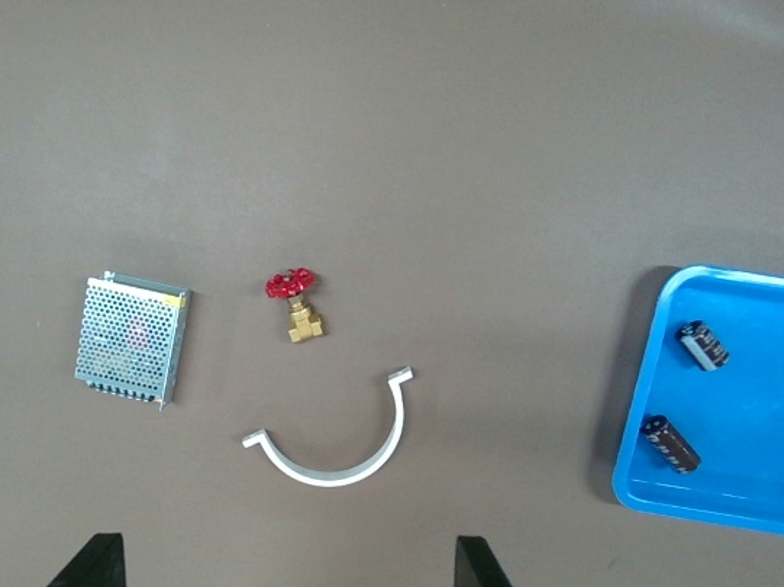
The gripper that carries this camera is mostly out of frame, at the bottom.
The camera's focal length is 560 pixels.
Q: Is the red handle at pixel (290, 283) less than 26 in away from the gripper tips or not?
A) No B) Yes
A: B)
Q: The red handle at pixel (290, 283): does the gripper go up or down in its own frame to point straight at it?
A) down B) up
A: B)
